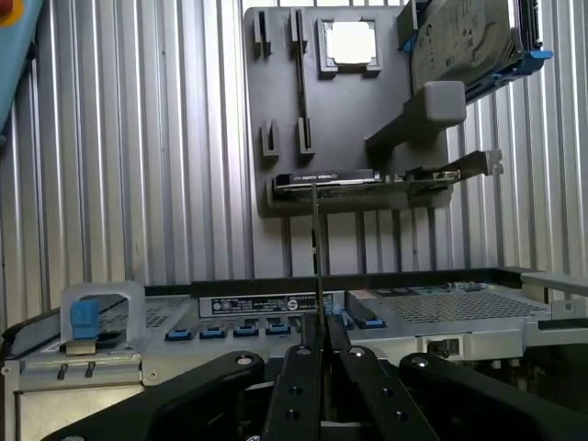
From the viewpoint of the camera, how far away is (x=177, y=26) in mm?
367

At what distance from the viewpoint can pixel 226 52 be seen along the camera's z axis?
14.60 inches

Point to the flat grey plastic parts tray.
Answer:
(276, 92)

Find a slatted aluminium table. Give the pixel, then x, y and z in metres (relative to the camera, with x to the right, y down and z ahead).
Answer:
(138, 138), at (-0.155, -0.087, 0.361)

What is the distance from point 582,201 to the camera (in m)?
0.420

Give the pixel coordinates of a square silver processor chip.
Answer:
[349,41]

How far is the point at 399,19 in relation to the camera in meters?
0.376

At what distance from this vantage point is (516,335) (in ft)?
0.717

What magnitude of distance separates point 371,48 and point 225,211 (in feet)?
0.733

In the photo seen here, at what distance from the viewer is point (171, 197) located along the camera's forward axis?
36.5cm

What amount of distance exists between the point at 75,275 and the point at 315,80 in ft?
1.015

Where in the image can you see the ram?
(316,248)

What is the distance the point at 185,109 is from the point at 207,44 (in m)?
0.072

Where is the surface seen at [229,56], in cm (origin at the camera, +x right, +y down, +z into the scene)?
(-6.6, -17.4, 37.1)

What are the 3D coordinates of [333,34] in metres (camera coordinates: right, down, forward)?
(0.040, -0.191, 0.361)

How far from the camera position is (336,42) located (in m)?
0.361

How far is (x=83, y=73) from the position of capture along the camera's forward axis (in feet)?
1.165

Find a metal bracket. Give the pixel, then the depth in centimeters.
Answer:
[474, 164], 27.8 centimeters

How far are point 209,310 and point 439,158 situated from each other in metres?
0.288

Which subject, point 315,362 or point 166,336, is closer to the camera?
point 315,362

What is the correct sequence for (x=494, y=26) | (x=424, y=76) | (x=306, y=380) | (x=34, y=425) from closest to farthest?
(x=306, y=380)
(x=34, y=425)
(x=494, y=26)
(x=424, y=76)

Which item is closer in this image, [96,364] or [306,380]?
[306,380]
